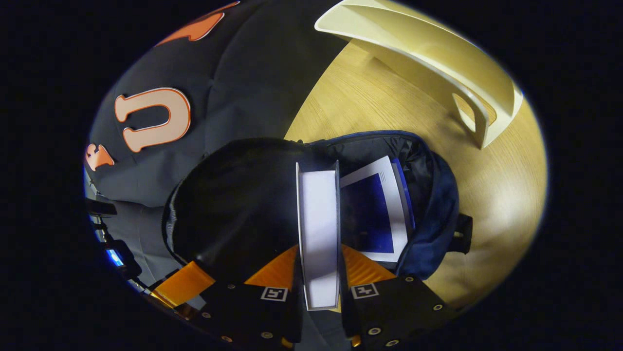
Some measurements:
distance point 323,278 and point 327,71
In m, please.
0.53 meters.
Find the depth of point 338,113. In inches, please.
13 inches.
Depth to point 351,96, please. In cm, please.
30 centimeters.
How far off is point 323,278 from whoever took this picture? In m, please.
0.12 meters.
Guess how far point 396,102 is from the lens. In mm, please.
210 millimeters.
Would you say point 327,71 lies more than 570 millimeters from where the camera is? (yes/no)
No.
